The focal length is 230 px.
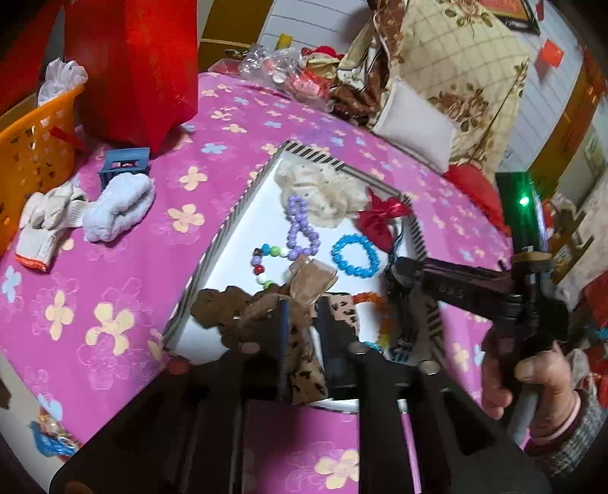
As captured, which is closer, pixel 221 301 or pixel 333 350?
pixel 333 350

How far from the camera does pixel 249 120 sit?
0.429 meters

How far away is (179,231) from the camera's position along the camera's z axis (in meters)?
0.205

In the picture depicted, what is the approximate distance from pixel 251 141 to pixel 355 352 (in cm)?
38.3

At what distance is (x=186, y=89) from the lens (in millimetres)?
227

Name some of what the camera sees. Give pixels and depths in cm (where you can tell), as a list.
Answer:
- leopard-print bow [304, 361]: 11.8 cm
- orange basket [34, 152]

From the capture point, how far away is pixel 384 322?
214mm

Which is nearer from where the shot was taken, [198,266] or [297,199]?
[198,266]

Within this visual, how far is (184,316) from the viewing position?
0.144 metres

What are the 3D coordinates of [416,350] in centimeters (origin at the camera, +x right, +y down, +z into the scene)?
(11.9, 10.4, 20.2)

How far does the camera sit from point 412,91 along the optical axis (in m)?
0.841

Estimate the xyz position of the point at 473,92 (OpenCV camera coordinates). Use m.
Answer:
(0.840, -0.754, 0.706)

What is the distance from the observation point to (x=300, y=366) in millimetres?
116

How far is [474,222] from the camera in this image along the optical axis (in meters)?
0.563

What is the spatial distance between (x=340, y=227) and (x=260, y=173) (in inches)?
4.68

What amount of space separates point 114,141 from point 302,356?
391 millimetres

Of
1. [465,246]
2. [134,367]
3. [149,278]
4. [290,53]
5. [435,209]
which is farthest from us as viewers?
[290,53]

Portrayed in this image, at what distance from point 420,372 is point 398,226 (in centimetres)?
31.6
